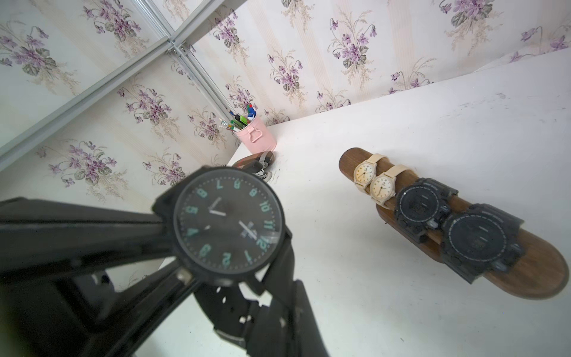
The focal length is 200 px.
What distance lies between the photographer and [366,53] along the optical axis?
0.52 meters

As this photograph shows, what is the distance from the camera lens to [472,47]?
0.43 metres

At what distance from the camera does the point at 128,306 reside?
0.294 feet

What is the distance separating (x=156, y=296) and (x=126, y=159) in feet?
2.15

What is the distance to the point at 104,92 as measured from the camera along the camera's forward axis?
52.2 centimetres

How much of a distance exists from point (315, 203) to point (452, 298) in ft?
0.81

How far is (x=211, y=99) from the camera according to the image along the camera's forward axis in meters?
0.79

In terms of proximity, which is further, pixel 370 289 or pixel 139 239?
pixel 370 289

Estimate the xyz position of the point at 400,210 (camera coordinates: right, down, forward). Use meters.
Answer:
(0.129, 0.036, 0.229)

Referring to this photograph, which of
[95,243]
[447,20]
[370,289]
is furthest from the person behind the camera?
[447,20]

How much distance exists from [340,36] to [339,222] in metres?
0.44

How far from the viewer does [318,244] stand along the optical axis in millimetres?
363

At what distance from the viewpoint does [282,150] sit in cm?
62.8

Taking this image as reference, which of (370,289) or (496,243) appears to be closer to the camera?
(496,243)

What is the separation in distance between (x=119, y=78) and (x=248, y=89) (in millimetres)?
375

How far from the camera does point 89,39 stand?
1.713 feet

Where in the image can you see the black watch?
[227,222]

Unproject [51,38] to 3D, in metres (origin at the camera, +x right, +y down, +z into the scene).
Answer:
(-0.556, -0.305, 0.472)
